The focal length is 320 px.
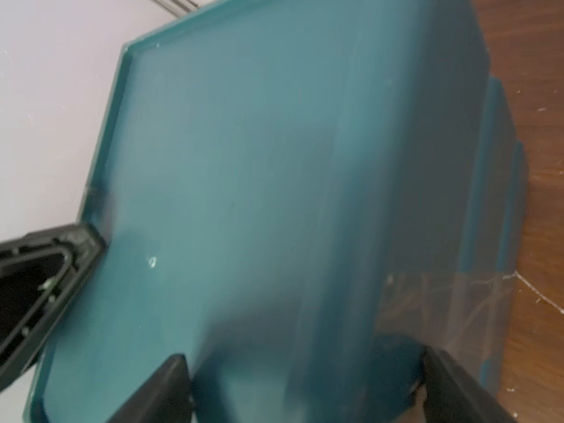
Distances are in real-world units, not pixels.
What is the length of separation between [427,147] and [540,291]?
205 mm

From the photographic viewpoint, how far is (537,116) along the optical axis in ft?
0.76

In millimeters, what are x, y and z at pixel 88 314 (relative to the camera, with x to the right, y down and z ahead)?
(-98, 48, 165)

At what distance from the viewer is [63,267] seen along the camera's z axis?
0.16m

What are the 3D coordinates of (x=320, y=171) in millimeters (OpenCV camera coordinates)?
(10, -10, 82)

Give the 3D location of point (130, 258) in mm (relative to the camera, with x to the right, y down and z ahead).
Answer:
(-67, 19, 144)

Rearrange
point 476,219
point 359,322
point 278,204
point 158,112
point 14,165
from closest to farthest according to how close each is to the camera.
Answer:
point 359,322 < point 278,204 < point 476,219 < point 158,112 < point 14,165

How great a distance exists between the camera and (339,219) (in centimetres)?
6.9

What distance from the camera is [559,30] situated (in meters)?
0.23

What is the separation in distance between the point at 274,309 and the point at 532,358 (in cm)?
22.1

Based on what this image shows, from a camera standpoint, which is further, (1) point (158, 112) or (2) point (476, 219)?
(1) point (158, 112)

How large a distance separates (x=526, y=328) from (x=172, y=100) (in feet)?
0.85

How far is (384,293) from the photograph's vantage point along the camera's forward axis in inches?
2.76

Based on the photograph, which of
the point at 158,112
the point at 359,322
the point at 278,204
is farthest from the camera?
the point at 158,112

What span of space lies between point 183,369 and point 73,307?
123 millimetres

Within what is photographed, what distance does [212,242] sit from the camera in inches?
4.21

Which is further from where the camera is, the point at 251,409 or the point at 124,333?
the point at 124,333

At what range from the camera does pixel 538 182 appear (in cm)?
22.4

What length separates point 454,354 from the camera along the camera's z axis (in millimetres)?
118

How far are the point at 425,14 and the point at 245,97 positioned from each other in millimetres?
59

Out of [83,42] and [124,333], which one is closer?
[124,333]

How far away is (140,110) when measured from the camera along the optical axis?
170mm

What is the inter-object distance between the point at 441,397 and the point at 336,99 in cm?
7.8
